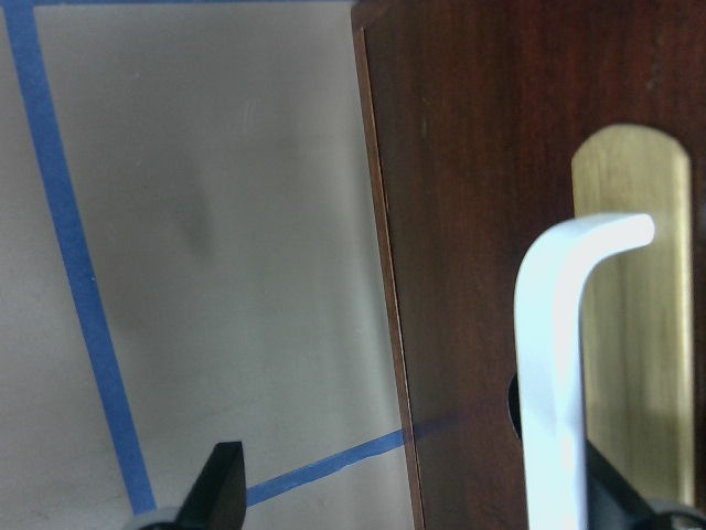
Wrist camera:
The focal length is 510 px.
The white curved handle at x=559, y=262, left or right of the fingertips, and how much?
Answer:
3.4cm right
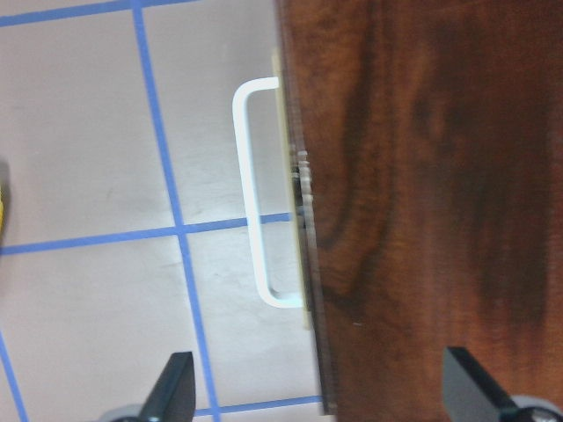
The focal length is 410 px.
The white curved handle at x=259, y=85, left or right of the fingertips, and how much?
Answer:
3.9cm left
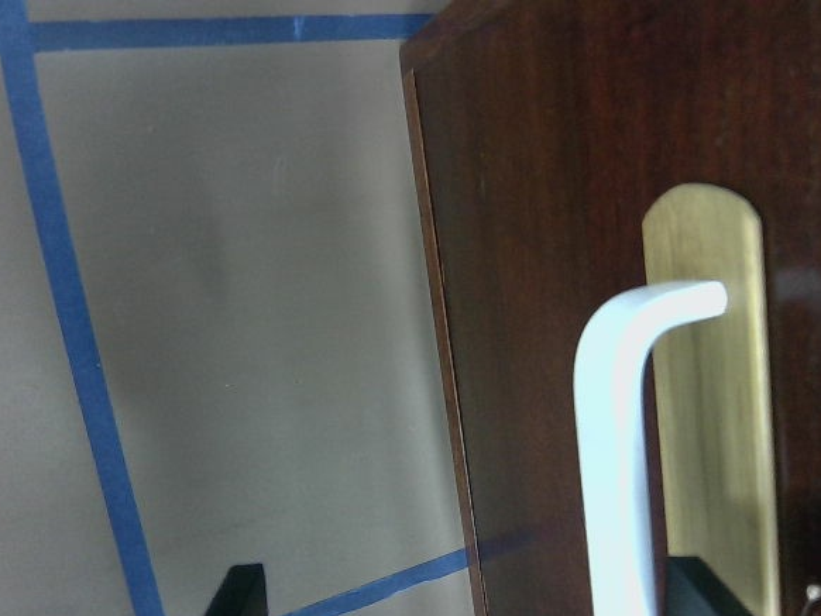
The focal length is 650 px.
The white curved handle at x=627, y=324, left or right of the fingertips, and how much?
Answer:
3.2cm right
